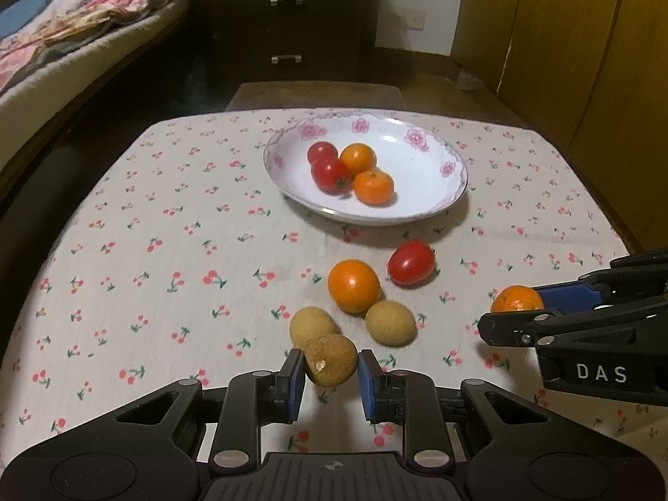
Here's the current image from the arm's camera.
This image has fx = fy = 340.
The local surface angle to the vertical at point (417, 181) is 80°.
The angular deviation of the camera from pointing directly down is 42°.
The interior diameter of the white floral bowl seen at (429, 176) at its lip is 7 inches.
